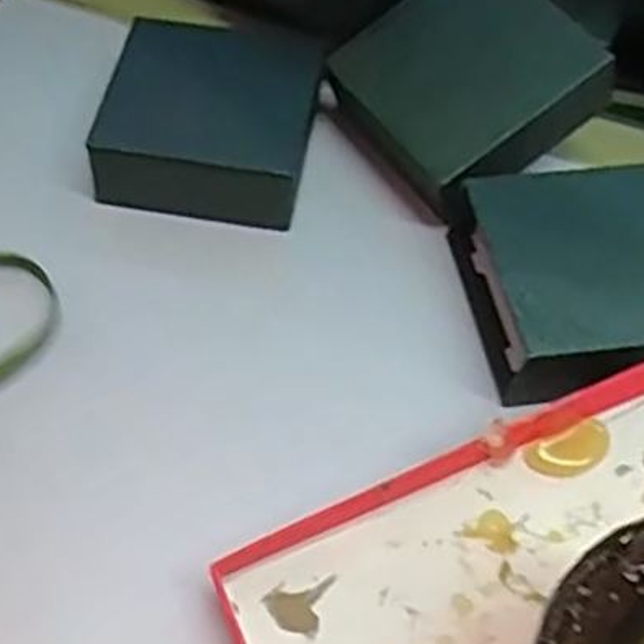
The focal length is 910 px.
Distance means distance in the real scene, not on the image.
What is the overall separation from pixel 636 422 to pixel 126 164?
0.756 feet

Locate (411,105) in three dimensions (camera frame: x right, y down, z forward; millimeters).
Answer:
(39, -95, 412)

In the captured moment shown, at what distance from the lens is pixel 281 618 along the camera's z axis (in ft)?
1.003

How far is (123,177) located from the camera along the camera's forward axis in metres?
0.398

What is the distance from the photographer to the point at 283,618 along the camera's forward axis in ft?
1.004

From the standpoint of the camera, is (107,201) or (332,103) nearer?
(107,201)

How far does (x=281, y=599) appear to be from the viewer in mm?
309

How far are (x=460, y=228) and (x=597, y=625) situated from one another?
0.211m

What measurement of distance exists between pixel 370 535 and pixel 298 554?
27mm

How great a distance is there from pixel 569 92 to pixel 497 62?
0.110ft

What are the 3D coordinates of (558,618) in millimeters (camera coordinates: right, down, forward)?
(62, 78, 241)

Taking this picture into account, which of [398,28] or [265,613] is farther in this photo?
[398,28]

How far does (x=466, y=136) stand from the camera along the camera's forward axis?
0.402m

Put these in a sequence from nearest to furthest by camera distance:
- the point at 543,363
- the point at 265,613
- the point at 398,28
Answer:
the point at 265,613, the point at 543,363, the point at 398,28

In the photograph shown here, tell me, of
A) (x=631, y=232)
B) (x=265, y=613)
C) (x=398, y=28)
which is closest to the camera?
(x=265, y=613)

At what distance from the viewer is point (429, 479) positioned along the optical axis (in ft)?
1.062

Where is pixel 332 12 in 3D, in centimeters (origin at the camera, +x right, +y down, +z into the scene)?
(0.4, -14.2, 43.3)

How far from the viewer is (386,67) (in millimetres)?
425

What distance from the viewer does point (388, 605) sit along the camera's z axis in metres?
0.311

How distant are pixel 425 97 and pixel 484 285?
0.087 m

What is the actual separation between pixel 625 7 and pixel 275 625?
346 mm

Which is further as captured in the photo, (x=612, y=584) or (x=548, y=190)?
(x=548, y=190)

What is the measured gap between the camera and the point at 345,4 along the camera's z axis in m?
0.428
